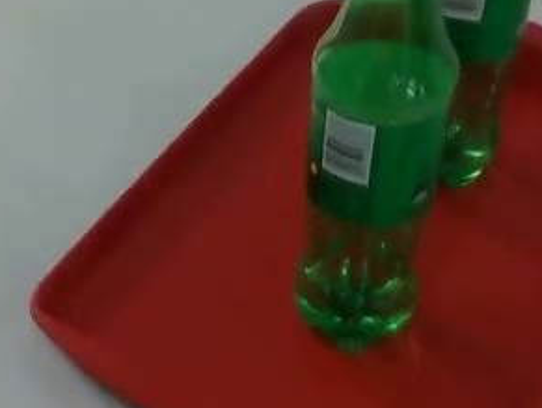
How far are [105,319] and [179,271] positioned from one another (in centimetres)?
5.3

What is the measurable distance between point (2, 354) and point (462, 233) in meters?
0.265

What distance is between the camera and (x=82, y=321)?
59.3cm

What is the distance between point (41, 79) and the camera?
29.42 inches

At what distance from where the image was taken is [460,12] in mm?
596

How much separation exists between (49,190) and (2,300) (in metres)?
0.091

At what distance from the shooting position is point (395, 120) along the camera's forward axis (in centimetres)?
48.3

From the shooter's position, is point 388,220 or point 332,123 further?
point 388,220

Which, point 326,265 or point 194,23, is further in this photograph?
point 194,23

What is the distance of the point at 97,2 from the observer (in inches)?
32.12

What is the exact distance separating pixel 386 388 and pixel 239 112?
0.227 meters

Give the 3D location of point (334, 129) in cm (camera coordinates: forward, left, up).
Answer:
(49.5, -2.7, 3.2)

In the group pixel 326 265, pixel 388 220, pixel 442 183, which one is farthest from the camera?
pixel 442 183

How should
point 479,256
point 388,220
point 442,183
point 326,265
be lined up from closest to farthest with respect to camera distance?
point 388,220 < point 326,265 < point 479,256 < point 442,183

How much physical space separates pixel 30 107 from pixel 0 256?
0.441 ft

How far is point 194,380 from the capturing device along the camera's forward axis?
1.861 feet

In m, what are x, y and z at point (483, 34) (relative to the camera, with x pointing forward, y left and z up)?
(0.605, -0.109, 0.088)

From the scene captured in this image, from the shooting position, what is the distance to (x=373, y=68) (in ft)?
1.575

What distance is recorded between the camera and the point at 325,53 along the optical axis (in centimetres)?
49.5

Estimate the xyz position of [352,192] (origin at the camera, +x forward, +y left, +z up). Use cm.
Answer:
(51.4, -3.6, 0.5)

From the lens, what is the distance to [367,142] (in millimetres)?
491

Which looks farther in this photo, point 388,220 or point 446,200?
point 446,200

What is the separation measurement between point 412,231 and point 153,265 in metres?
0.154
